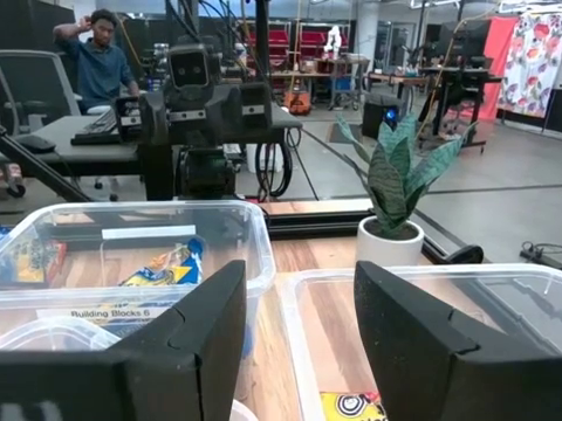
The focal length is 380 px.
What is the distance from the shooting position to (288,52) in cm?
500.1

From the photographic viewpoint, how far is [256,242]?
363mm

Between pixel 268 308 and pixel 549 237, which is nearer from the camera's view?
pixel 268 308

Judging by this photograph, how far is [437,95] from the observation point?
454.8cm

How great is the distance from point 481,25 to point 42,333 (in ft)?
16.754

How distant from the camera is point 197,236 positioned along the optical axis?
0.454m

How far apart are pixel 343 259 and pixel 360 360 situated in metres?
0.288

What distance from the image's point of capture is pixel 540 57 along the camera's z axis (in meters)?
5.372

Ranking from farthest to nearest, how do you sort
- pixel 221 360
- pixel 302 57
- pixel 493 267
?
pixel 302 57, pixel 493 267, pixel 221 360

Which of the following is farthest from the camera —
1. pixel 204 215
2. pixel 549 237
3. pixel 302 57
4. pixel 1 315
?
pixel 302 57

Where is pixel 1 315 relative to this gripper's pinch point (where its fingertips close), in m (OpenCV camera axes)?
(-0.220, 0.061, 0.166)

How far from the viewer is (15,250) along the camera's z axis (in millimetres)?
352

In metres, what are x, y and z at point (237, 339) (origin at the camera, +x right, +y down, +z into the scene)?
(-0.010, 0.030, 0.086)

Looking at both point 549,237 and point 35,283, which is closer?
point 35,283

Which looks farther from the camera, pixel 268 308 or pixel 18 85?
pixel 18 85

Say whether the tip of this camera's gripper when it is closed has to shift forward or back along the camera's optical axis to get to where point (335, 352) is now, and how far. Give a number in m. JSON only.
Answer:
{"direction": "forward", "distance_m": 0.232}

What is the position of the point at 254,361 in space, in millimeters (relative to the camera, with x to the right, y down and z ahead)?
(-30, 168, 414)

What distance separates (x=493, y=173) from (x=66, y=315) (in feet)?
14.105

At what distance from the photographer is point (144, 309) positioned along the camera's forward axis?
290 millimetres

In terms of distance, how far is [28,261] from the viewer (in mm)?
369

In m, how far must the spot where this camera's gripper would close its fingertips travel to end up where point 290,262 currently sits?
0.504

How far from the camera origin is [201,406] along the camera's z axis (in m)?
0.060

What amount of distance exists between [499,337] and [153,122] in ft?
1.404

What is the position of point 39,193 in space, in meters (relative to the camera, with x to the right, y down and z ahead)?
(-1.865, -0.131, 2.800)

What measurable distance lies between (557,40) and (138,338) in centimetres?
676.0

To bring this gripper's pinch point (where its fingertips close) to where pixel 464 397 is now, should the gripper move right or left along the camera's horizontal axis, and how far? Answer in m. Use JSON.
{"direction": "right", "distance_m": 0.021}

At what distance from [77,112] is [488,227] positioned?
288.0 cm
